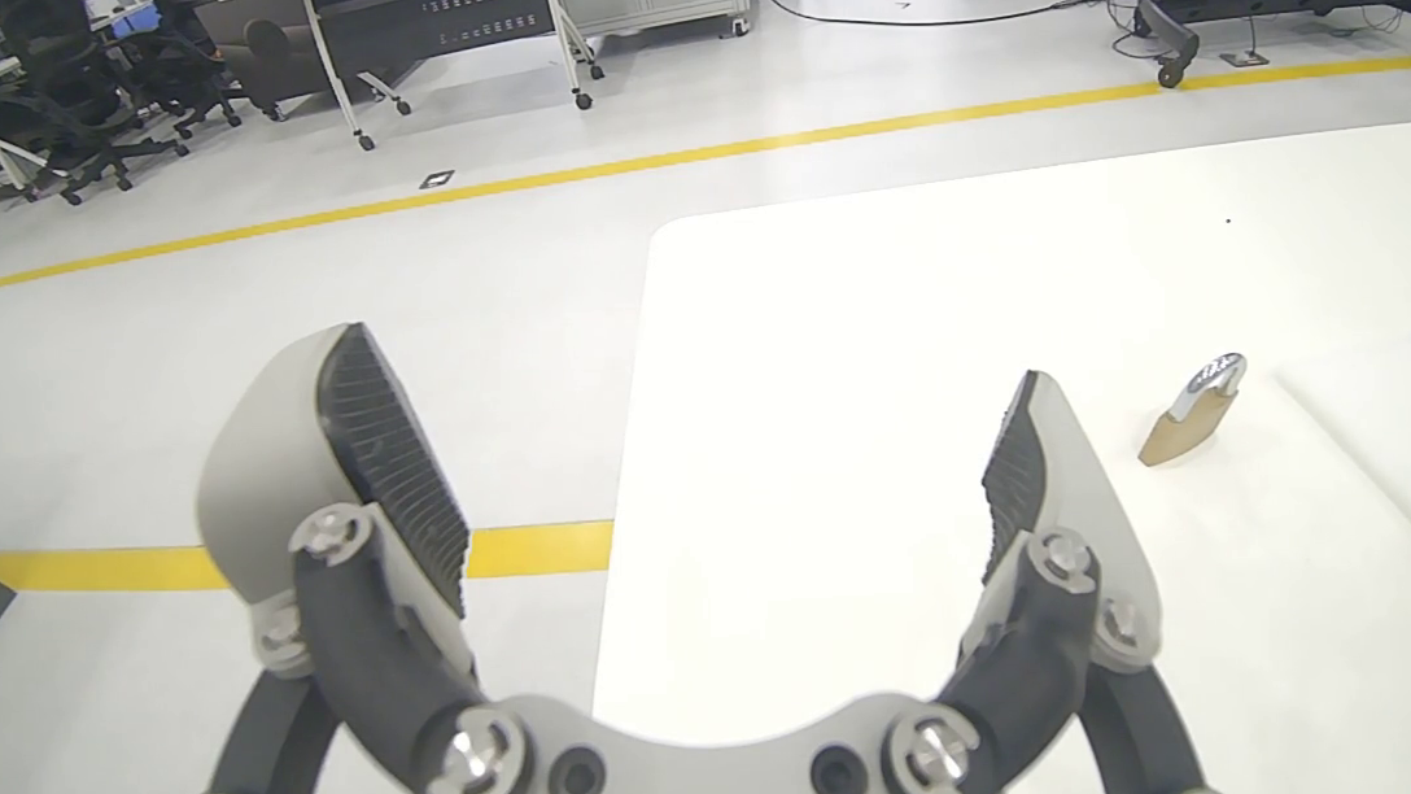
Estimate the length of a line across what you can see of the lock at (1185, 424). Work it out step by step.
Physical size ≈ 6.5 cm
Opposite edges: (1152, 465), (1243, 356)
Size in the image = √((1243 - 1152)² + (465 - 356)²) = 142 px
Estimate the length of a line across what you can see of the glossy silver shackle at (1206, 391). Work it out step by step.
Physical size ≈ 4.1 cm
Opposite edges: (1178, 421), (1243, 355)
Size in the image = √((1243 - 1178)² + (421 - 355)²) = 93 px
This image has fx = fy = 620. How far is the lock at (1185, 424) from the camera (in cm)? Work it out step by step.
Depth = focal length · physical size / size in the image = 620 · 6.5 / 142 = 28.4 cm
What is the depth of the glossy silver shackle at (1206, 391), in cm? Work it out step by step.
Depth = focal length · physical size / size in the image = 620 · 4.1 / 93 = 27.3 cm
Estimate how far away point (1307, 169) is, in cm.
43.6
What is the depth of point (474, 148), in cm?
255.4
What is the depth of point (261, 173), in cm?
279.7
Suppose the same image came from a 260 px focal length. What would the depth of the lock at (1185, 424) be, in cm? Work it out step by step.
Depth = focal length · physical size / size in the image = 260 · 6.5 / 142 = 11.9 cm
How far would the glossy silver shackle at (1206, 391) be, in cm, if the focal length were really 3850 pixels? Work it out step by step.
Depth = focal length · physical size / size in the image = 3850 · 4.1 / 93 = 169.7 cm
